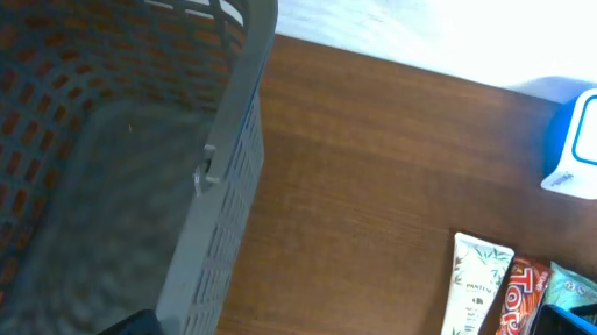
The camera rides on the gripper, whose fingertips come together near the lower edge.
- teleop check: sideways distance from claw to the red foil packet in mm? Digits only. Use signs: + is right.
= +223
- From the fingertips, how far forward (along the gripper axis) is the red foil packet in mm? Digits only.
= 312
